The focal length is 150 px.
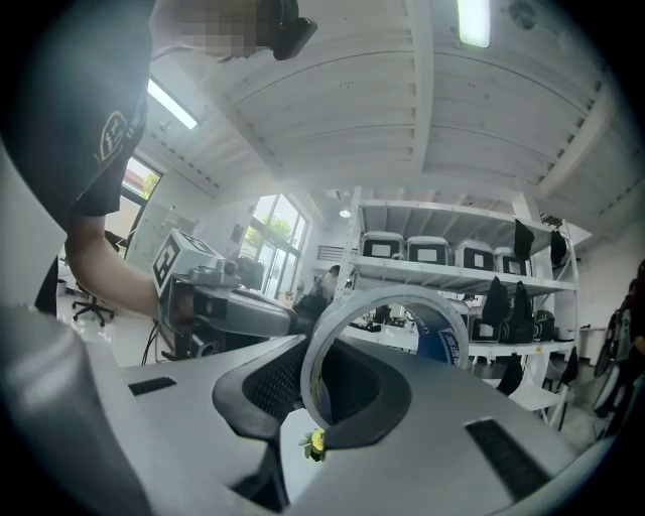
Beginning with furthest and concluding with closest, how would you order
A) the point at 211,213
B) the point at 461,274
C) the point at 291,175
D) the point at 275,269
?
the point at 275,269
the point at 211,213
the point at 291,175
the point at 461,274

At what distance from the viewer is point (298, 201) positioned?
217.64 inches

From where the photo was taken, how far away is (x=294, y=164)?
79.70 inches

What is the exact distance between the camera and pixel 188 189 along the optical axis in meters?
2.322

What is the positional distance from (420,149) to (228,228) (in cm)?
397.1

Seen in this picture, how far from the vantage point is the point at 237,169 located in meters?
2.269

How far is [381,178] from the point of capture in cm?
167.9

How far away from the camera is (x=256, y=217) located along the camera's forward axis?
4.308 m

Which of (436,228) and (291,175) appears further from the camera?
(291,175)

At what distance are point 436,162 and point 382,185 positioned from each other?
0.748 meters

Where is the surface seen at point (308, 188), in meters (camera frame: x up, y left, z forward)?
(1.040, 0.190, 2.139)

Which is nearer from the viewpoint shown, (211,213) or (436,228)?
(436,228)

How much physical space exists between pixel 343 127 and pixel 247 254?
12.887 ft

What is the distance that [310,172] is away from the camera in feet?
6.645

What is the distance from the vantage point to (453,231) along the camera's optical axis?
1020 mm

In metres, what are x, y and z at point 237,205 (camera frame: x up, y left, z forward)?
(1.385, 2.156, 3.502)

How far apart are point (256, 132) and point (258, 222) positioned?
10.230 ft

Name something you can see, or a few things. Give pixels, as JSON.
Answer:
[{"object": "roll", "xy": [443, 341]}]
